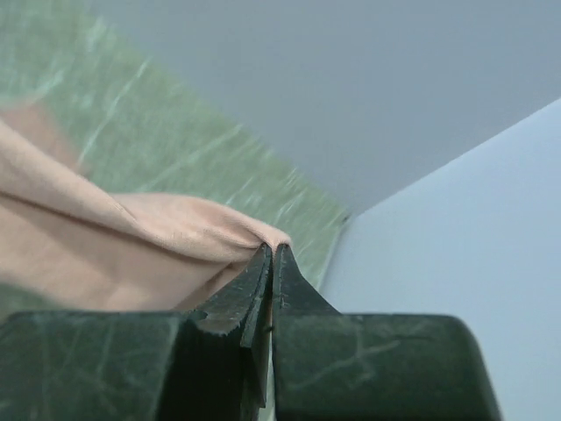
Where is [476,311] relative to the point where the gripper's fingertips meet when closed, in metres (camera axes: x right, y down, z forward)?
(0.231, 0.104, 0.259)

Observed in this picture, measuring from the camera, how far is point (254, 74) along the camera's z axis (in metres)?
0.697

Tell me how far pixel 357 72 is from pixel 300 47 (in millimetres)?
112

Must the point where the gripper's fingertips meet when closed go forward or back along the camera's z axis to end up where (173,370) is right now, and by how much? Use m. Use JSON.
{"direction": "back", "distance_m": 0.116}

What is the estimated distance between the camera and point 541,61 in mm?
483

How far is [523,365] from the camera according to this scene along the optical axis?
0.328 metres

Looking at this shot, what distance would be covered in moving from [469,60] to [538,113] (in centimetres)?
13.6

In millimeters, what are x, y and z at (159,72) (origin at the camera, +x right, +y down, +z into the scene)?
(-271, -289, 725)

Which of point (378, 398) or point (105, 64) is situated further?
point (105, 64)

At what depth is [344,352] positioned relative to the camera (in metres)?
0.032

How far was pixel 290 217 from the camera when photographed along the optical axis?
755 mm

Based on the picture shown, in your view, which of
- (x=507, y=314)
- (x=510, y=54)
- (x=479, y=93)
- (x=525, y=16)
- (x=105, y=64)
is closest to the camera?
(x=507, y=314)

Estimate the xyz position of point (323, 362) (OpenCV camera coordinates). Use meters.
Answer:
(0.003, 0.014, 0.031)

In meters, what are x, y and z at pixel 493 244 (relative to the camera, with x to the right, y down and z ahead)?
(0.270, 0.046, 0.448)

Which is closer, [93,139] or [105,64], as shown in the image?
[93,139]

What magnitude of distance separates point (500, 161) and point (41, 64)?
0.790 m

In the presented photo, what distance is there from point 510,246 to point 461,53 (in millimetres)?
300

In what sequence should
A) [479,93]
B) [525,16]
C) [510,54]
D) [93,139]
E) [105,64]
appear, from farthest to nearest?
[105,64] > [93,139] > [479,93] > [510,54] > [525,16]

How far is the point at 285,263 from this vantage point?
11.7 centimetres

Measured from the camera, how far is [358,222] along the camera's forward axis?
83.5cm

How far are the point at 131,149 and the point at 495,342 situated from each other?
0.623m

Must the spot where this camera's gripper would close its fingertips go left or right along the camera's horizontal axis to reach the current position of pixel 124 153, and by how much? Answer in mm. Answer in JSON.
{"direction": "left", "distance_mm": 288}

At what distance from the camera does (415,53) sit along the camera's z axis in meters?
0.545

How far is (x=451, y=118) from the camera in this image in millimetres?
600

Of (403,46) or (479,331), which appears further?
(403,46)

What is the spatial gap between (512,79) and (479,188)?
169mm

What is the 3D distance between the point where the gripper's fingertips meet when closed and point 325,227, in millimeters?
654
